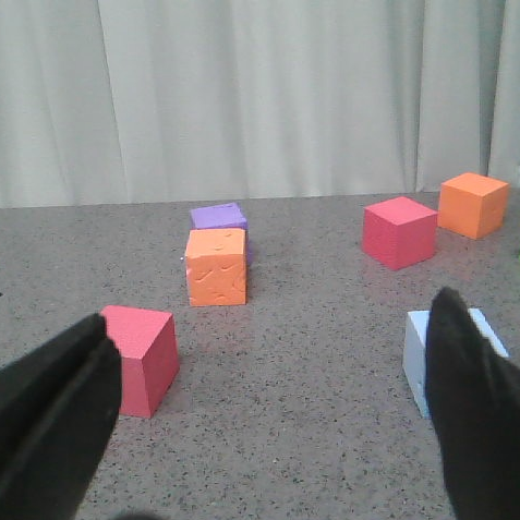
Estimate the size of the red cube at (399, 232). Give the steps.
Real span: about 8.5 cm
Opposite edges: (363, 230), (435, 235)
Span in the image = sqrt((435 - 363)^2 + (235 - 230)^2) = 72 px
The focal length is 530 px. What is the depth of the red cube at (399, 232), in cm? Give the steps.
Distance = focal length * real span / span in the image = 530 * 8.5 / 72 = 62.6 cm
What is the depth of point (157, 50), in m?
0.739
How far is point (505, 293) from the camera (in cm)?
57.2
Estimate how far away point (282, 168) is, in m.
0.819
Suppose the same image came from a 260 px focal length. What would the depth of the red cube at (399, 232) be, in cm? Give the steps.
Distance = focal length * real span / span in the image = 260 * 8.5 / 72 = 30.7 cm
